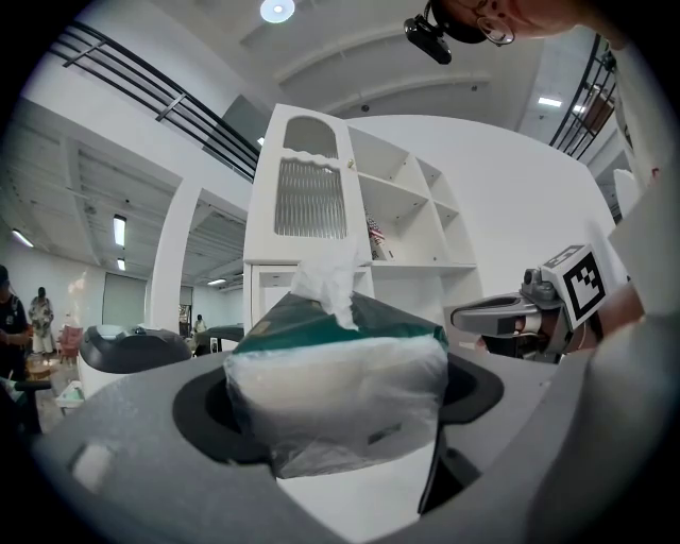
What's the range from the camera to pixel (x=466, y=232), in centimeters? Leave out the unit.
72.8
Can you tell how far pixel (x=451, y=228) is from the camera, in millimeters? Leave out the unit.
816
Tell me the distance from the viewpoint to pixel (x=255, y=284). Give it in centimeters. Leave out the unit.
29.5
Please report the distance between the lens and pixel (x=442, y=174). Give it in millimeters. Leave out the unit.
825
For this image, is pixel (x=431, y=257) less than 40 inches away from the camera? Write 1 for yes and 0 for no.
1
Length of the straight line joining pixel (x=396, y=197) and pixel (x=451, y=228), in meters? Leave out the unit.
0.453
